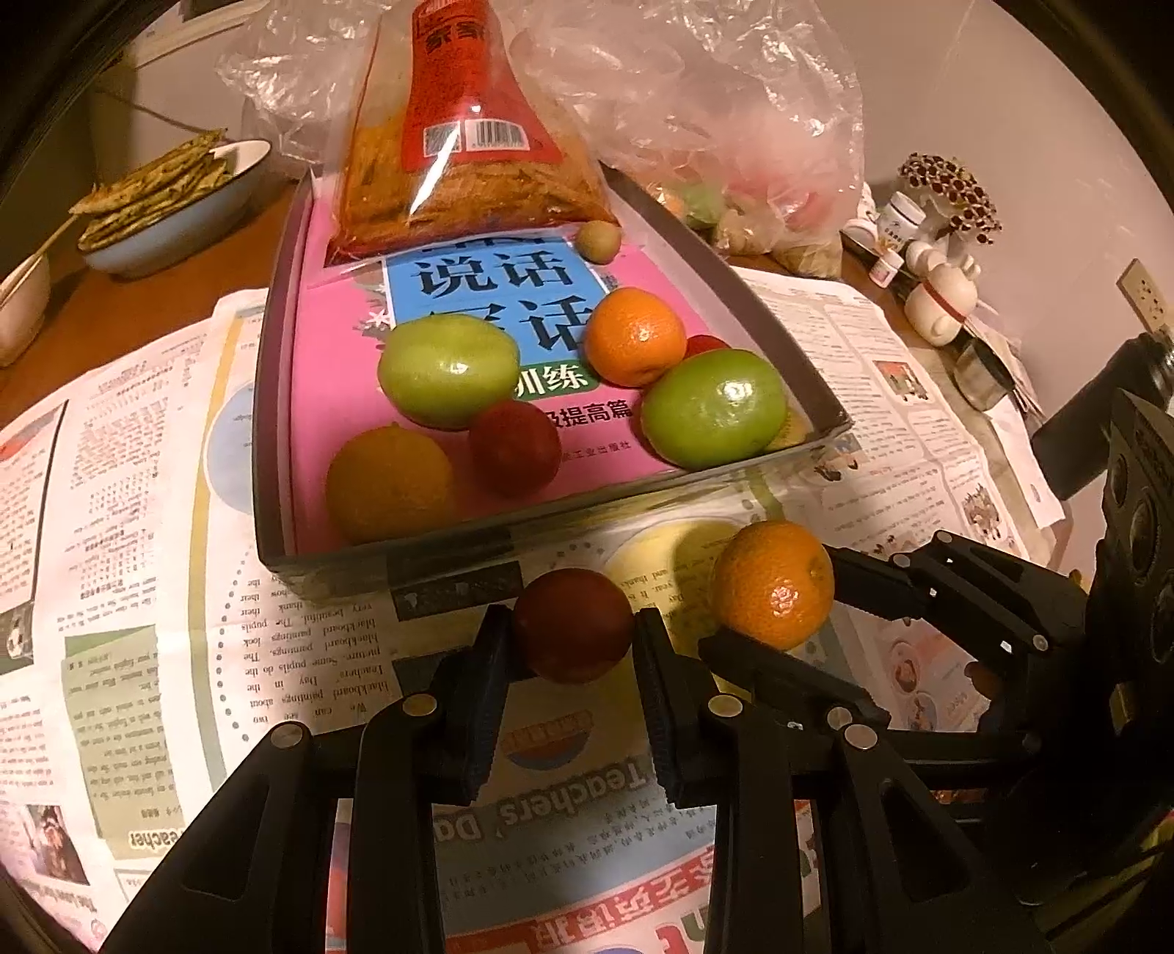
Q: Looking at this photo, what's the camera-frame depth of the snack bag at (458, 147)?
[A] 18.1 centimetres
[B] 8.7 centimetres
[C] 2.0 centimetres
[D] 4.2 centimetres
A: [A] 18.1 centimetres
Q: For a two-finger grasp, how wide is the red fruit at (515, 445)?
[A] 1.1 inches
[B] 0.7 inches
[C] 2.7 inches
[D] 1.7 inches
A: [A] 1.1 inches
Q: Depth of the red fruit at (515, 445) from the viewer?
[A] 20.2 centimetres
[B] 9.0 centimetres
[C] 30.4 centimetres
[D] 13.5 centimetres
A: [D] 13.5 centimetres
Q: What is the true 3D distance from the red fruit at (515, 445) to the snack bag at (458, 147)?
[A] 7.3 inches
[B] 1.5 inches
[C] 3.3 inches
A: [A] 7.3 inches
